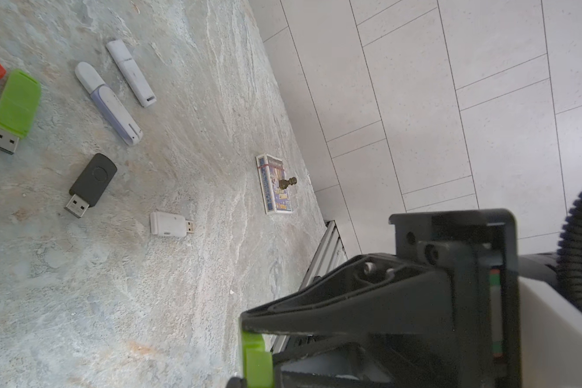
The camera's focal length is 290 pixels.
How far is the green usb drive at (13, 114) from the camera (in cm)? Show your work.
Physical size ~ 5.2 cm
Opposite edges: (0, 149), (30, 75)
Size in pixels = sqrt((30 - 0)**2 + (149 - 75)**2) = 80 px
Depth = focal length * physical size / size in pixels = 290 * 5.2 / 80 = 18.9 cm
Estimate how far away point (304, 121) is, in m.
0.659
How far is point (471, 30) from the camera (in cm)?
50.6
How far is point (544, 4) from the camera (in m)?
0.465
